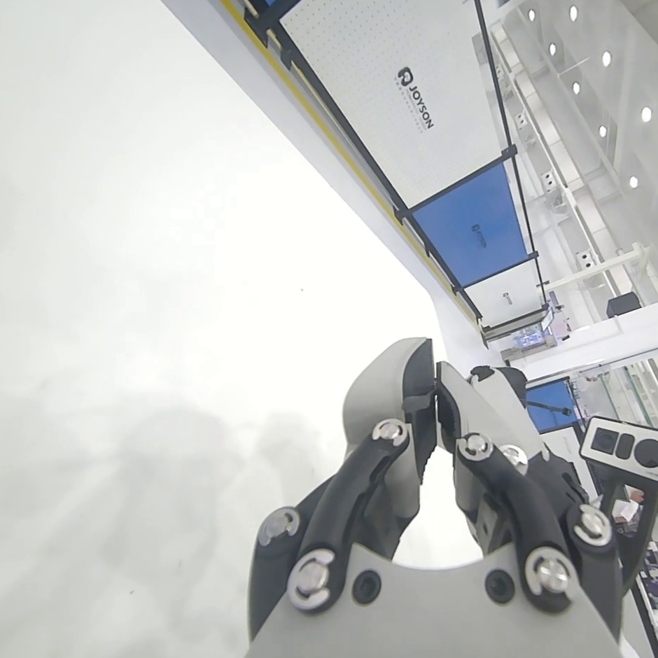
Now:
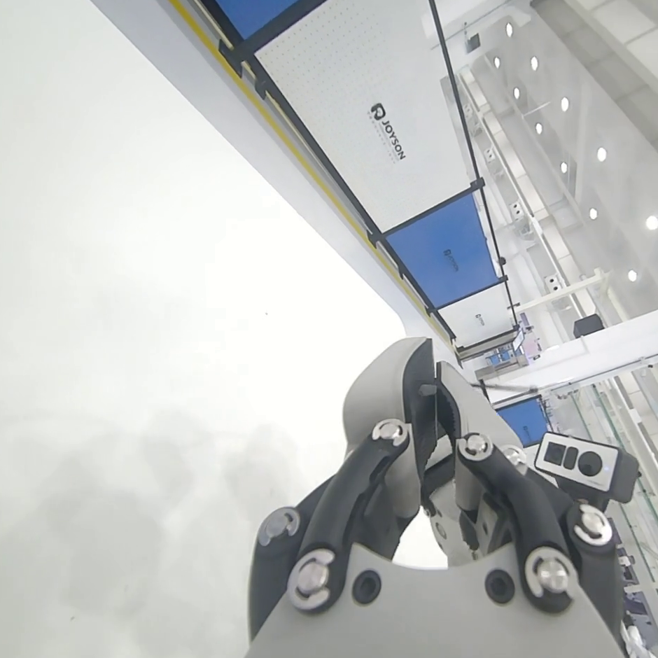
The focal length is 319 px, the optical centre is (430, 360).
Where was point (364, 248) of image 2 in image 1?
[390, 224]
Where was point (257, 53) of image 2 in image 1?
[282, 20]
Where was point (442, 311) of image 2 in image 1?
[468, 289]
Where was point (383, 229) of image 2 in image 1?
[409, 205]
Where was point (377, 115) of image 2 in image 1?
[404, 80]
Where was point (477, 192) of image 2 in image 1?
[508, 161]
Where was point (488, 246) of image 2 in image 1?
[518, 220]
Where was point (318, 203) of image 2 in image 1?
[345, 178]
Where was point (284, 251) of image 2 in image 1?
[315, 225]
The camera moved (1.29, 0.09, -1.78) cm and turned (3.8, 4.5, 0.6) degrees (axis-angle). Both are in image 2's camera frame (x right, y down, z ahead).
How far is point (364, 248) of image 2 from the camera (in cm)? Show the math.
In image 1: (390, 224)
Lens distortion: small
Without the rotation = (390, 224) rotated by (-3.8, -4.5, -0.6) degrees = (364, 247)
Shift in y = 247 - 248 = -1 px, too small to triangulate
Estimated depth ≈ 242.9 cm
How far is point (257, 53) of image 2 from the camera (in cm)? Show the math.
In image 1: (282, 20)
Lens distortion: too large to triangulate
Estimated depth ≈ 155.3 cm
